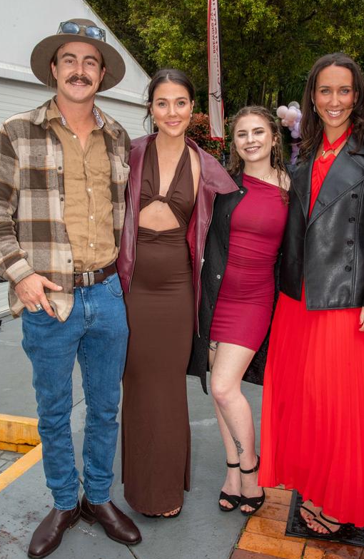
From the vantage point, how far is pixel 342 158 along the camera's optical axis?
263cm

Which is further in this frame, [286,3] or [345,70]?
[286,3]

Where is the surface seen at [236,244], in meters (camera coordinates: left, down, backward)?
(-0.26, -0.17, -2.80)

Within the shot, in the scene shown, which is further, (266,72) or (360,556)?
(266,72)

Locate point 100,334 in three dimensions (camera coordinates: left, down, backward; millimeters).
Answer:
(350, 235, -2574)

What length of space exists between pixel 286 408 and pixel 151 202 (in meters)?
1.18

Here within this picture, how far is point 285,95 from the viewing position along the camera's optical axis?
2226 cm

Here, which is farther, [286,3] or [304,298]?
[286,3]

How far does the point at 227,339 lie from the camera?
2856mm

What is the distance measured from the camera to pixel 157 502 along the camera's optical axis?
287cm

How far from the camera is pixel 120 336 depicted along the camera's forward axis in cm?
262

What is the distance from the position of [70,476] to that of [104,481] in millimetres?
170

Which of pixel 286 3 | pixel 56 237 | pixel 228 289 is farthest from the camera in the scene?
pixel 286 3

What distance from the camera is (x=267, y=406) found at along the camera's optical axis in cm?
297

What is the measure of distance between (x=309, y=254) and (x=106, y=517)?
150cm

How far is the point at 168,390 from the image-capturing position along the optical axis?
2.84 m

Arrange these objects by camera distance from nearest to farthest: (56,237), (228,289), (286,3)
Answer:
(56,237)
(228,289)
(286,3)

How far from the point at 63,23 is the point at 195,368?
1.71 m

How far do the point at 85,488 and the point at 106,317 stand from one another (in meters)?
0.86

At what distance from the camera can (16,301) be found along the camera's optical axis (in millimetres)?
2486

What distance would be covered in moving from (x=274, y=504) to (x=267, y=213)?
1476 mm

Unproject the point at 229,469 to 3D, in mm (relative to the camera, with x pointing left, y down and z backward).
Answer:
(-237, 949, -3024)

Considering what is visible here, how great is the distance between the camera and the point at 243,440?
2946 mm
